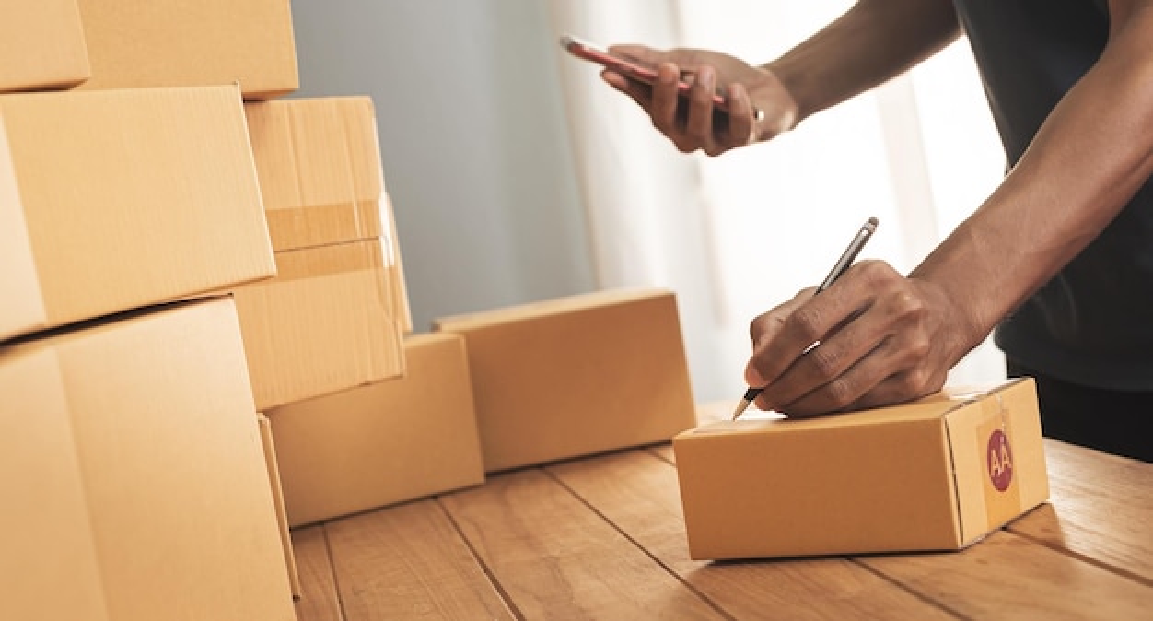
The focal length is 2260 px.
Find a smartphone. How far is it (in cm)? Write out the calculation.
Position in the image: (630, 69)
Edges: (560, 41), (759, 118)
Apparent span = sqrt((759 - 560)^2 + (118 - 41)^2) = 213 px
True span ≈ 14.0 cm
Depth = focal length * true span / apparent span = 2260 * 14.0 / 213 = 148.5 cm
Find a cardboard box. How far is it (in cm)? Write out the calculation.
Position in the image: (864, 476)
Edges: (684, 502), (1041, 454)
Apparent span = sqrt((1041 - 684)^2 + (502 - 454)^2) = 360 px
True span ≈ 18.0 cm
Depth = focal length * true span / apparent span = 2260 * 18.0 / 360 = 113.0 cm
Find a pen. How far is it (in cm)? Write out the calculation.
Position in the image: (824, 286)
Edges: (733, 419), (875, 218)
Apparent span = sqrt((875 - 733)^2 + (419 - 218)^2) = 246 px
True span ≈ 13.3 cm
Depth = focal length * true span / apparent span = 2260 * 13.3 / 246 = 122.2 cm
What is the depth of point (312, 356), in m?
1.417
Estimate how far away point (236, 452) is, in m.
1.117
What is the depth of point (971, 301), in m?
1.195
